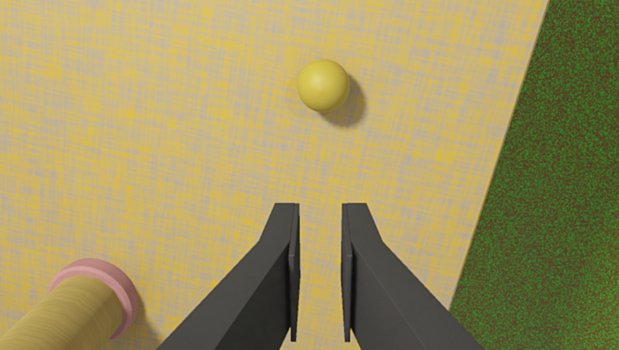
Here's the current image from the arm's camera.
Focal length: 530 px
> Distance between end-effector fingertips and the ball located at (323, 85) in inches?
Approximately 10.8 inches
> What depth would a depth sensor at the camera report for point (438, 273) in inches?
Approximately 19.4 inches
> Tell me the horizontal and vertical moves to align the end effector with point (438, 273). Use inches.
4.4 inches right / 7.5 inches down
